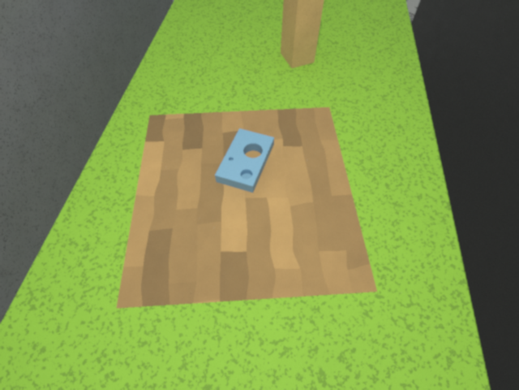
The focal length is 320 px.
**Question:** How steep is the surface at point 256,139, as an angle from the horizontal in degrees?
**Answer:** 1

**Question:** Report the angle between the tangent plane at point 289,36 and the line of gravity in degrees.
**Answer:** 0

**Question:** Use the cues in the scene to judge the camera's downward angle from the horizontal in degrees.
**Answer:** 57

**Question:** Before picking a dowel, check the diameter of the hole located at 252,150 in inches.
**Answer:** 1

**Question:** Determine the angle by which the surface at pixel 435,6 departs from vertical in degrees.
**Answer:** 0

